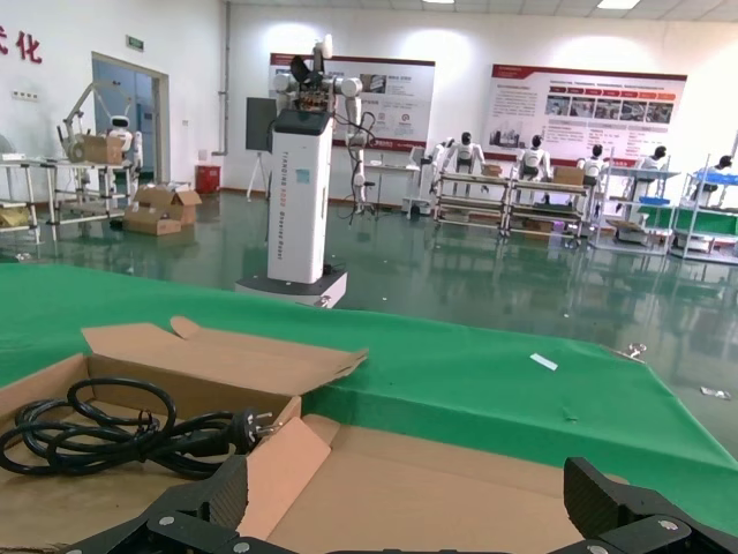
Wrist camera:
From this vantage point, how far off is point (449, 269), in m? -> approx. 4.18 m
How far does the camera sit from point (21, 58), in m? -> approx. 4.39 m
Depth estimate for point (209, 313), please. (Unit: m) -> approx. 0.76 m
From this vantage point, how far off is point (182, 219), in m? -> approx. 5.03 m
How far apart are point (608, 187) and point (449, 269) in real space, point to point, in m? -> approx. 2.85 m
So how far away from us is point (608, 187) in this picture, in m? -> approx. 5.60 m
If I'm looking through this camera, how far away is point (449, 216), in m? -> approx. 6.22 m
